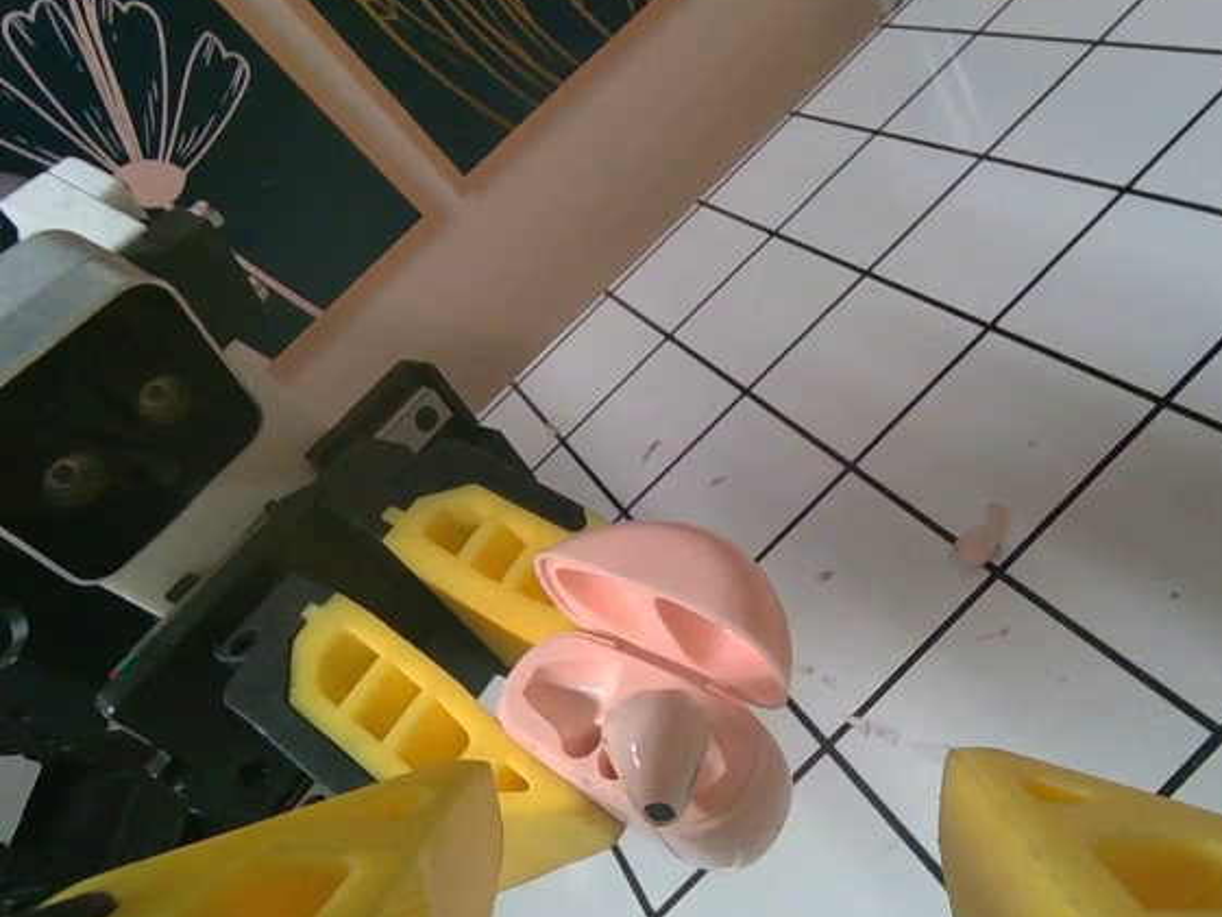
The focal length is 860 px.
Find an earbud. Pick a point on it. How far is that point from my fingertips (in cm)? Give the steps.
Where the fingertips would meet: at (715, 799), depth ~ 9.3 cm
Earbud: at (656, 735), depth ~ 10.8 cm
Forward = object depth - fingertip depth = 10.8 - 9.3 = 1.5 cm
Right of the fingertips ~ -0.7 cm
Down from the fingertips ~ -0.3 cm
Total distance = sqrt(forward**2 + right**2 + down**2) = sqrt(1.5**2 + (-0.7)**2 + (-0.3)**2) = 1.7 cm
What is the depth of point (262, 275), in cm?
61.3
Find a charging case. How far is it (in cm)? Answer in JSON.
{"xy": [676, 613], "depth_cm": 11.8}
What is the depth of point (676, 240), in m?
0.647
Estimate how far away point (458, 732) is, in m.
0.134
